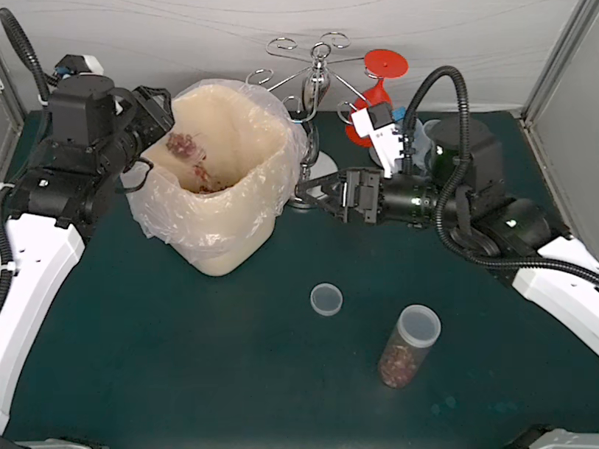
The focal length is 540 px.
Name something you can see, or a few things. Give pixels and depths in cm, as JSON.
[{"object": "clear plastic jar lid", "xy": [326, 299], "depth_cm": 94.7}, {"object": "jar with flowers right side", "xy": [418, 326], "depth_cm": 74.1}]
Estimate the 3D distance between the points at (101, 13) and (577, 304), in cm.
92.0
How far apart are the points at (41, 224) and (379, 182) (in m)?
0.366
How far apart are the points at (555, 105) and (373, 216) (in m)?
0.827
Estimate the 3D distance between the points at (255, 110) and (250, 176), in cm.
11.5
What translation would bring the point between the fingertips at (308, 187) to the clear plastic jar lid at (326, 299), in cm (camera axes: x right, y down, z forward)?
5.5, 20.9, 24.8
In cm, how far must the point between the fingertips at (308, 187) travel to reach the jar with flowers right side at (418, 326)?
25.2
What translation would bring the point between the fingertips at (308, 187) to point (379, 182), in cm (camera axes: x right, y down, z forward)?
7.6, -0.9, -7.5
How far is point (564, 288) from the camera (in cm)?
49.3
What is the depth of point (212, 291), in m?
0.965
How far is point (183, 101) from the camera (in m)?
0.901
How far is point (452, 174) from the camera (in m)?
0.568
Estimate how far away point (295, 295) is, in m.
0.943
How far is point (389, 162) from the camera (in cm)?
64.7
